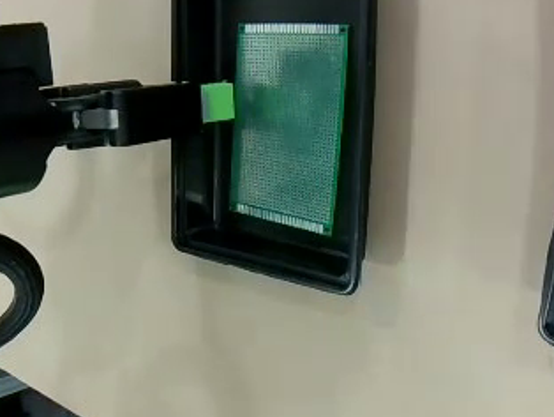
depth excess of point (89, 172) over point (447, 366) (millimetres): 178
depth excess of point (249, 6) over point (507, 76) (millimetres): 89
depth excess of point (376, 394) over point (530, 195) (millimetres): 68
